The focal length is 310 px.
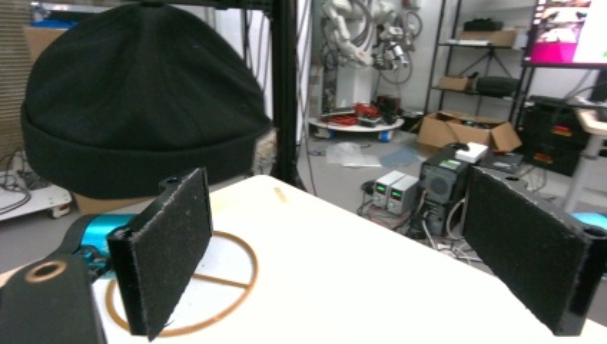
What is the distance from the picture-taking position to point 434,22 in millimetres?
2949

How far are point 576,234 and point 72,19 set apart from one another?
208.8cm

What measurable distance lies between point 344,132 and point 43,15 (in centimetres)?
234.3

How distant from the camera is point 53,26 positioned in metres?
1.483

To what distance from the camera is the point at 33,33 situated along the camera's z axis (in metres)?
1.320

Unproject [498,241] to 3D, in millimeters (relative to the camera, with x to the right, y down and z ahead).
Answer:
(53, 19, 85)

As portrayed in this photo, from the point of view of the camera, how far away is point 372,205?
1.816 meters

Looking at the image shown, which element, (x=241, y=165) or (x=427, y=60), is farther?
(x=427, y=60)

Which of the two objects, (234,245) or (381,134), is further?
(381,134)

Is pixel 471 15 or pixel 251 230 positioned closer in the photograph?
pixel 251 230

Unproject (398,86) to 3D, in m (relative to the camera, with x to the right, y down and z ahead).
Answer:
(1.025, -0.908, 3.338)

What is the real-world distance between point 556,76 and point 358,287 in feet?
9.685

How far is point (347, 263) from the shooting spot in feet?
1.235

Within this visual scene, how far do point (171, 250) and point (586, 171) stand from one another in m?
1.804

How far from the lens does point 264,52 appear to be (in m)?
1.269

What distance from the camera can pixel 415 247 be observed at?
42.5 cm

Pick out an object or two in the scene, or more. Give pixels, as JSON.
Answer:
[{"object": "hat", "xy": [135, 101]}]

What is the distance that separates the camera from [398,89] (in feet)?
10.969
